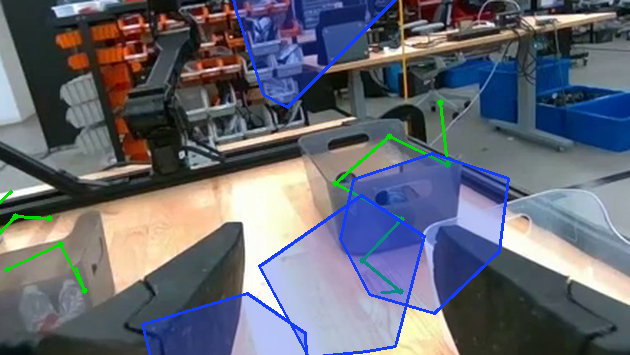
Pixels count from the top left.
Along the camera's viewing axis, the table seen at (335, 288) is 0.43 meters out.
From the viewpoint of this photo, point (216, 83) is 2.32 meters away.
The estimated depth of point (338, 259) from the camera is 0.47 meters.
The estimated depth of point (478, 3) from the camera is 3.47 meters.
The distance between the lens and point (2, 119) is 3.94 meters.
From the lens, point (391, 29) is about 2.85 meters away.
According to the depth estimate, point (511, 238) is 0.46 meters from the camera.
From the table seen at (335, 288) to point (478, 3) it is 3.56 meters.
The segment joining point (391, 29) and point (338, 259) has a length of 2.61 meters.
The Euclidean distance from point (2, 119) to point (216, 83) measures 2.80 meters.
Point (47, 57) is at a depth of 3.32 meters.
